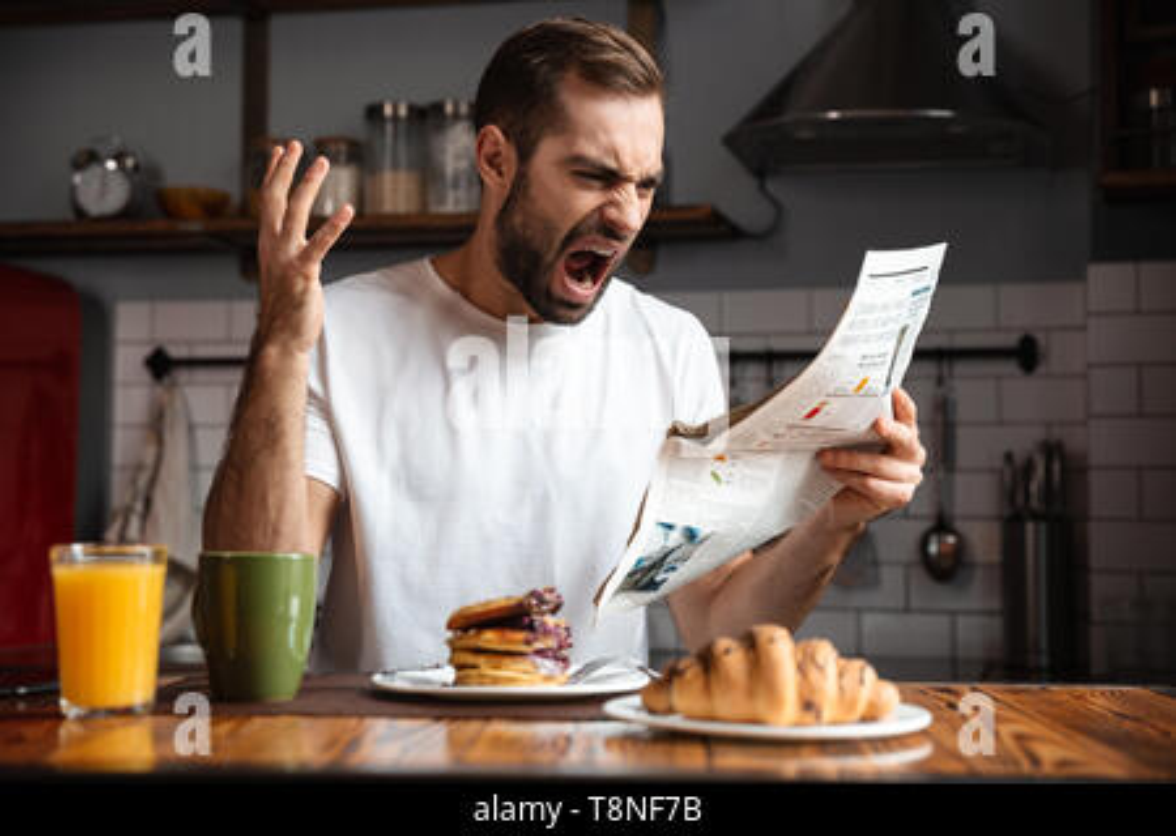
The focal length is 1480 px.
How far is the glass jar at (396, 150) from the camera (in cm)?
317.8
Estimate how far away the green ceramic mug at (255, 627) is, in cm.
118.8
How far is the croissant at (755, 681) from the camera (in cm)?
97.6
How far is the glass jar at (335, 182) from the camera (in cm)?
318.6
